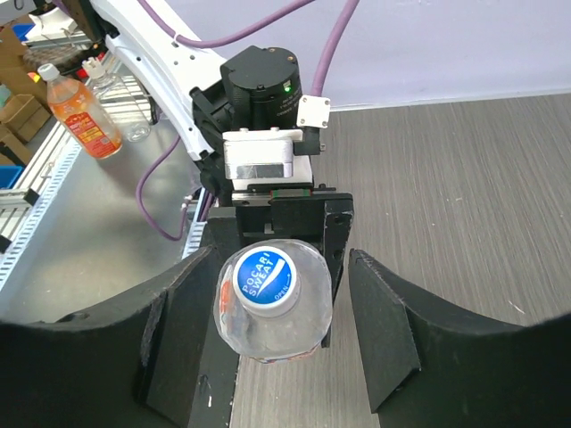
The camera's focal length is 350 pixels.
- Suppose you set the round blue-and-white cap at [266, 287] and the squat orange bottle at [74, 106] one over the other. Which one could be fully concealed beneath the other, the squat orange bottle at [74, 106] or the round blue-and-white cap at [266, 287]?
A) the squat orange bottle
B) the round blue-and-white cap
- B) the round blue-and-white cap
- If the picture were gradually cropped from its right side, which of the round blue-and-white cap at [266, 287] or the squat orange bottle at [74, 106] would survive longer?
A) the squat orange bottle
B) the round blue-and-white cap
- A) the squat orange bottle
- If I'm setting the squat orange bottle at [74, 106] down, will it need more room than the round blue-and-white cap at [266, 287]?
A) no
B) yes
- B) yes
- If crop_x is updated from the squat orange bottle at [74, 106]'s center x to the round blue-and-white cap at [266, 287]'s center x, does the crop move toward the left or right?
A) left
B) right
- B) right
